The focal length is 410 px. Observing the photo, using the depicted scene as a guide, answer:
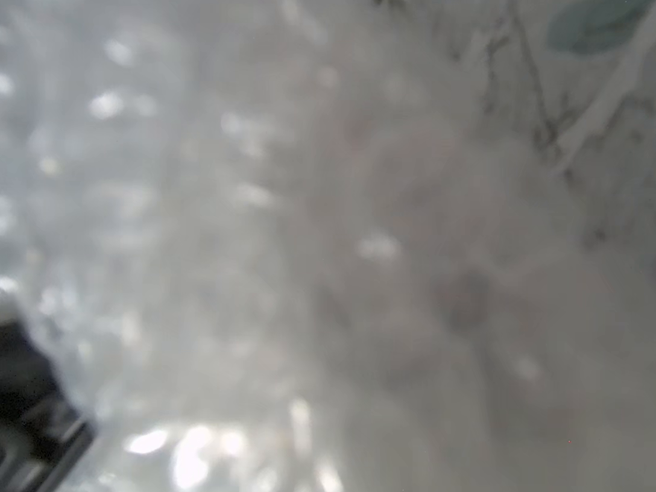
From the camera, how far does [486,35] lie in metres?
0.071

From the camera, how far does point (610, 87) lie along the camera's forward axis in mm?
61

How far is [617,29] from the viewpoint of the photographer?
59mm

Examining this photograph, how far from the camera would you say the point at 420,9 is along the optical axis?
0.252 feet

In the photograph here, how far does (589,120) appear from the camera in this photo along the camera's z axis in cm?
6.4
